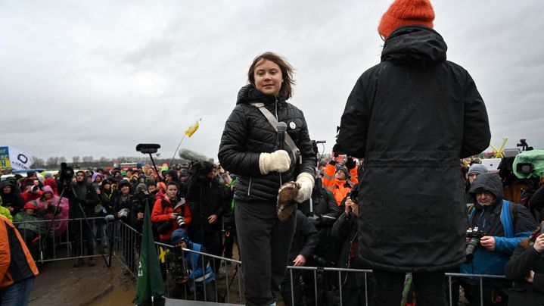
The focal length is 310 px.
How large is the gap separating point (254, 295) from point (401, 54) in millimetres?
1635

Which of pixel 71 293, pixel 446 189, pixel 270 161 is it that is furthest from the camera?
pixel 71 293

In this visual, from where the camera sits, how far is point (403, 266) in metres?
1.46

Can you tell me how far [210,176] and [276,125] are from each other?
3.97 m

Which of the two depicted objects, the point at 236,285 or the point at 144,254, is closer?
the point at 144,254

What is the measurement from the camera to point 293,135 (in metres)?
2.11

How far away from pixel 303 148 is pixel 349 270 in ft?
6.10

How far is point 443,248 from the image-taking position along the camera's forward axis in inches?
57.7

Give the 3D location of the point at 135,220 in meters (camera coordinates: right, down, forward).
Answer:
(-2.58, 1.28, 5.86)

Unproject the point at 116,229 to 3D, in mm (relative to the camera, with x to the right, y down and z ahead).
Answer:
(-3553, 1742, 7078)

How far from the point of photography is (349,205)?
12.5 ft

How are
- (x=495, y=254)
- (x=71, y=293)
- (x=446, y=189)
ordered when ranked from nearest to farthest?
(x=446, y=189) < (x=495, y=254) < (x=71, y=293)

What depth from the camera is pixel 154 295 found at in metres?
3.28

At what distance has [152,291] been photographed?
3262 millimetres

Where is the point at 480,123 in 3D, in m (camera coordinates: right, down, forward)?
(1.07, -0.15, 1.58)

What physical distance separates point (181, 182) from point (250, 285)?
767 centimetres

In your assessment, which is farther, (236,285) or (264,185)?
(236,285)

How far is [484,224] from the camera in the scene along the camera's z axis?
338 centimetres

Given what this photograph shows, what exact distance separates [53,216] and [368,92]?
7.19 meters

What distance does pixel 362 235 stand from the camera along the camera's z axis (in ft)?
5.33

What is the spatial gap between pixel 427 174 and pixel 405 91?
0.42 m

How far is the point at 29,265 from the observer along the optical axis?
3.51 m

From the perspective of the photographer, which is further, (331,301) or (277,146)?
(331,301)
